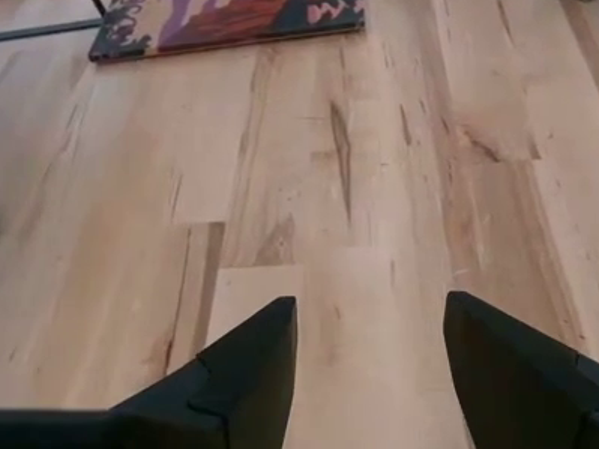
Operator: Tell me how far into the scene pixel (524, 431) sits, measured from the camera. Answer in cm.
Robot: Roughly 7.0 centimetres.
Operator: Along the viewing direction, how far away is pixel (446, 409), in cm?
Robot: Roughly 19.7 centimetres.
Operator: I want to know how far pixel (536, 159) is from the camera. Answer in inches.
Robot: Roughly 10.3 inches.
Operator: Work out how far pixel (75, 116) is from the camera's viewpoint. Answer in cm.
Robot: Roughly 36.1 centimetres.
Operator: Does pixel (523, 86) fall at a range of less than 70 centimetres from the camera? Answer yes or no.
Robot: Yes.
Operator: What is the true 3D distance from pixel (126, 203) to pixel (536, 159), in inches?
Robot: Roughly 9.4 inches.
